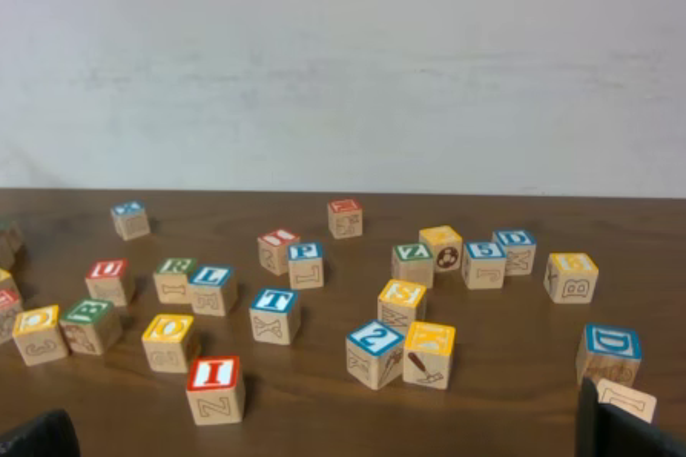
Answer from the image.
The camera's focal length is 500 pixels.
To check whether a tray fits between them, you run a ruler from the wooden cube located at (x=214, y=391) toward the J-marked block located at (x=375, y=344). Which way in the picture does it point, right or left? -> right
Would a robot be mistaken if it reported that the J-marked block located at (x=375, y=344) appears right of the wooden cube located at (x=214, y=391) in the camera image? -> no
